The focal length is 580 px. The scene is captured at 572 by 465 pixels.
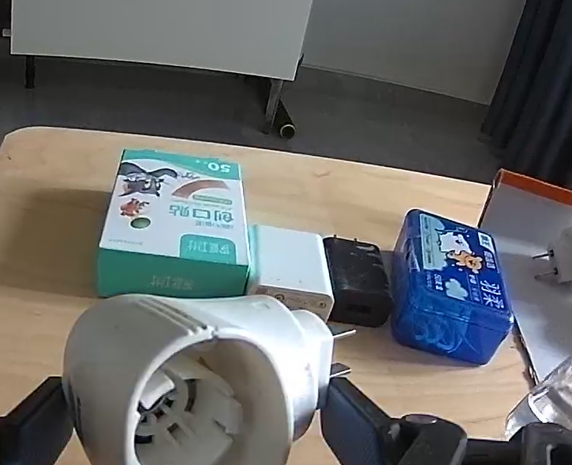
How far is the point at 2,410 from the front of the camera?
19.1cm

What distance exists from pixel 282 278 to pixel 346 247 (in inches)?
2.18

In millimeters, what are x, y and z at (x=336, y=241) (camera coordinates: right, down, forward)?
(26, 5, 301)

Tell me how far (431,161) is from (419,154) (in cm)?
3.9

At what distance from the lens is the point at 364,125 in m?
1.52

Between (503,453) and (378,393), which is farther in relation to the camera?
(378,393)

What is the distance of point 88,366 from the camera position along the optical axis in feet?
0.35

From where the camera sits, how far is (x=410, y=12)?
1555 mm

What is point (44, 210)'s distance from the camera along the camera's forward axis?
0.30 meters

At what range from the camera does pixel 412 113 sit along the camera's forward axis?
66.28 inches

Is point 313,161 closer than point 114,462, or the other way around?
point 114,462

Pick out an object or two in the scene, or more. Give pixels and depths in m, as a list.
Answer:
- round white plastic plug-in heater (187, 411): 0.116 m

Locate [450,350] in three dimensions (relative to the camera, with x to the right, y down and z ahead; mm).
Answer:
(83, 57, 275)

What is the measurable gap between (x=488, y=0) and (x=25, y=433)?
174.3cm

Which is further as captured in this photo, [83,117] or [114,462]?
[83,117]

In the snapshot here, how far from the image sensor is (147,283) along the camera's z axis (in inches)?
9.82

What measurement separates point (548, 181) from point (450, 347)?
126.1 centimetres

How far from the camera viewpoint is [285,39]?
1.11 meters
